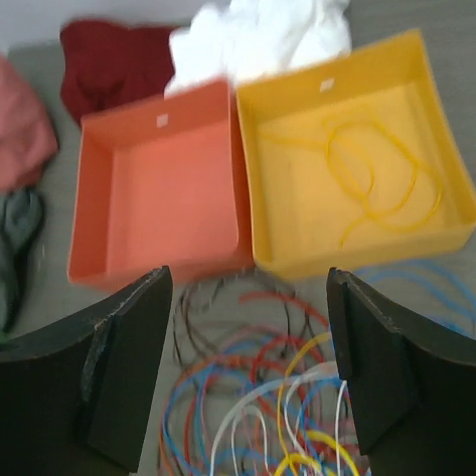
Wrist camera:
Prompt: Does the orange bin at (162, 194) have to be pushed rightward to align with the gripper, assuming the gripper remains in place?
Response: Yes

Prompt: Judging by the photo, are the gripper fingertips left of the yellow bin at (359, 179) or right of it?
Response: Left

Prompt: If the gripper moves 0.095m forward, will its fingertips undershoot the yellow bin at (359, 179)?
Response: Yes

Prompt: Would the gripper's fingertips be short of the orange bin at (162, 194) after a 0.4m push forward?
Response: No

